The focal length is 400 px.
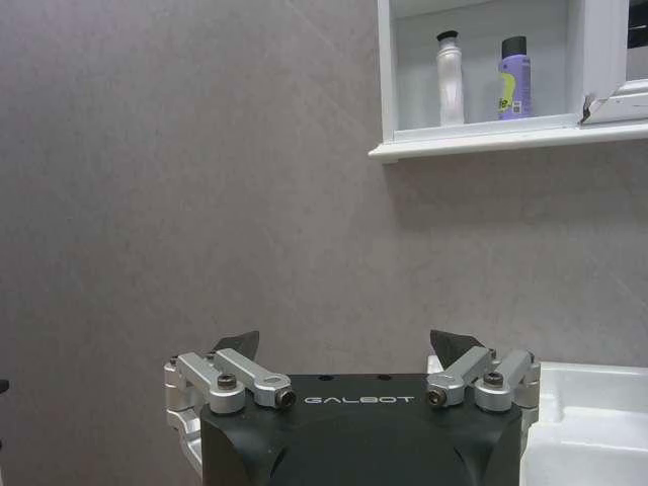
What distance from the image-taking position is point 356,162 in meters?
0.753

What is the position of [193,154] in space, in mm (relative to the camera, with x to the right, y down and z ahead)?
(-284, -204, 861)

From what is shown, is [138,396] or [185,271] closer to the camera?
[185,271]

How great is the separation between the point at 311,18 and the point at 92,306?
856 mm

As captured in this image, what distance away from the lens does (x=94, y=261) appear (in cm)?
99.0

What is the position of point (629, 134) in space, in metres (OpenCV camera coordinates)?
(0.400, -0.150, 0.517)

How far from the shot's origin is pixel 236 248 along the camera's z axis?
861 millimetres

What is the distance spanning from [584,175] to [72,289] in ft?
3.824

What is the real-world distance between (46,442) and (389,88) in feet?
4.362

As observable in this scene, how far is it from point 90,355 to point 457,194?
3.247ft

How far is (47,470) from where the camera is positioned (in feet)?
3.814

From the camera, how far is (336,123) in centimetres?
75.5

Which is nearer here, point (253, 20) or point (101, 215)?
point (253, 20)

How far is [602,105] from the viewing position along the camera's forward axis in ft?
1.715

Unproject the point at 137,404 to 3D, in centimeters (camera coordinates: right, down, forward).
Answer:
(-48.2, 40.1, 101.6)

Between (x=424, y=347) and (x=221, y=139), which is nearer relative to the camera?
(x=424, y=347)

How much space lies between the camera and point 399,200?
2.420 feet

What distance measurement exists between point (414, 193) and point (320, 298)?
0.280 m

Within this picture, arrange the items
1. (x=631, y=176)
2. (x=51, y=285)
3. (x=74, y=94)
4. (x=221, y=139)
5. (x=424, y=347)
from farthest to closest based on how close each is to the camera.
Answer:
(x=51, y=285) → (x=74, y=94) → (x=221, y=139) → (x=424, y=347) → (x=631, y=176)

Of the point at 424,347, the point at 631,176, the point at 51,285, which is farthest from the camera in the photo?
the point at 51,285

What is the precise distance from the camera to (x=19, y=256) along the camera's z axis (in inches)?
42.09

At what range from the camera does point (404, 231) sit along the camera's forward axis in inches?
29.25

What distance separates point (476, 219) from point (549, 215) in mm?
115
